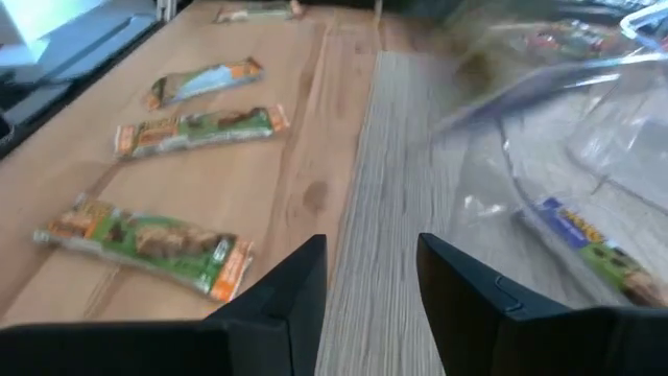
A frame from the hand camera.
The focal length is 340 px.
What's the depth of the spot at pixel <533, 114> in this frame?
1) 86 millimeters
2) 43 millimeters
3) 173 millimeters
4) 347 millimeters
4
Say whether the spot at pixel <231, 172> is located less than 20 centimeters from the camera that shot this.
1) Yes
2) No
2
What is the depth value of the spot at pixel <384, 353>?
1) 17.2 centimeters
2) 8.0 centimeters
1
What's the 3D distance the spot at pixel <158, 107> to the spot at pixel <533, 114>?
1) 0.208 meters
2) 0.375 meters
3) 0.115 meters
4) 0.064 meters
2
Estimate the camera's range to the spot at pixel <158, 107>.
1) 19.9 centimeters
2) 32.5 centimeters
2
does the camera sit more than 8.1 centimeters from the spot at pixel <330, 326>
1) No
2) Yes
2
